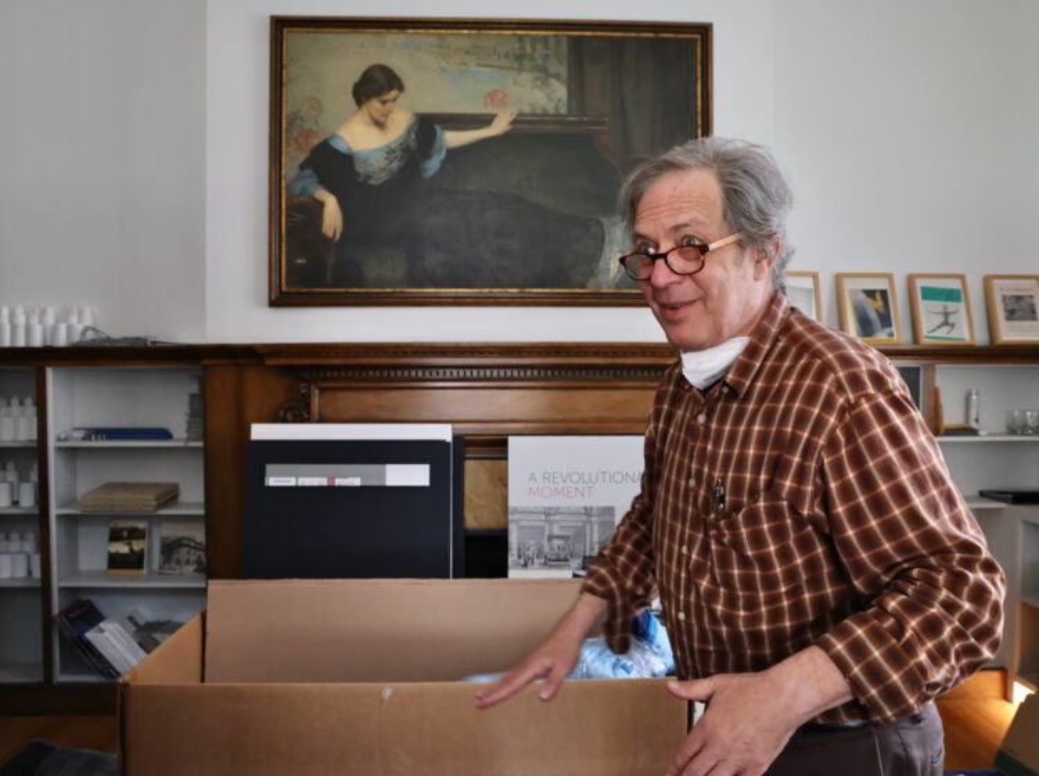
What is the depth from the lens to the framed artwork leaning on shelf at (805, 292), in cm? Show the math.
Edge pixels: (808, 271), (813, 319)
Actual span parallel to the image plane: about 22.8 cm
Apparent span = sqrt((813 - 808)^2 + (319 - 271)^2) = 48 px
Focal length: about 780 px
Distance = focal length * actual span / apparent span = 780 * 22.8 / 48 = 370.5 cm
